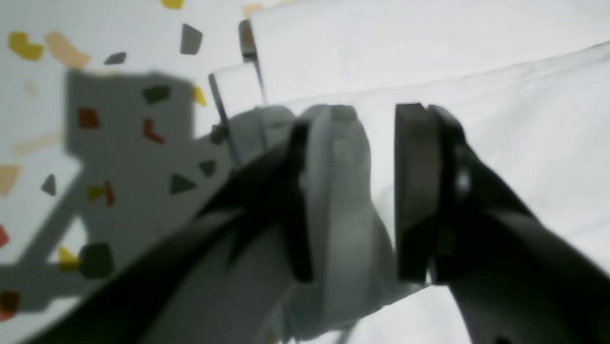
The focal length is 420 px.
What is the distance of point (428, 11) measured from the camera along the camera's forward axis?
0.170 metres

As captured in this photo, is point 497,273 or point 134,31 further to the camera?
point 134,31

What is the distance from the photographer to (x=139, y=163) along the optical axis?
0.176 m

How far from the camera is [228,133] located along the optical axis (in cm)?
17.5

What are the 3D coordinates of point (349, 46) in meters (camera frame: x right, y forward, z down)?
(0.019, 0.171, -0.052)

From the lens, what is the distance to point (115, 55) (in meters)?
0.178

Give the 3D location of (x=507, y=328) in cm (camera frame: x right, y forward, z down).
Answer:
(3.5, 6.8, 2.7)

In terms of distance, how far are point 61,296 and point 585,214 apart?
21.4 cm

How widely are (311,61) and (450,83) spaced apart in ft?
0.192

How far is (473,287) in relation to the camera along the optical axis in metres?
0.080

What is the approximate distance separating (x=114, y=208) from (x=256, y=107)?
6.6 cm

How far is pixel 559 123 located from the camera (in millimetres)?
166

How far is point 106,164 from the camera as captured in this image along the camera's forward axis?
17.6 cm

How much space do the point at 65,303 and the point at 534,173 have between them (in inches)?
7.53

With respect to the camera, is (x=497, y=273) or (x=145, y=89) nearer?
(x=497, y=273)

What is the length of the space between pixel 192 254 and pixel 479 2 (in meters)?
0.161

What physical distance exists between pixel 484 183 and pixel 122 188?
0.142 m

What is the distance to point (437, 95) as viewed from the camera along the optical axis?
0.553ft

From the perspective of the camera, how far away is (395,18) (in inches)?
6.72

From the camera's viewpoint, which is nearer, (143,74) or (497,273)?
(497,273)

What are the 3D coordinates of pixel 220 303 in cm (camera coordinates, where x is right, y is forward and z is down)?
(-1.3, 7.3, 2.2)
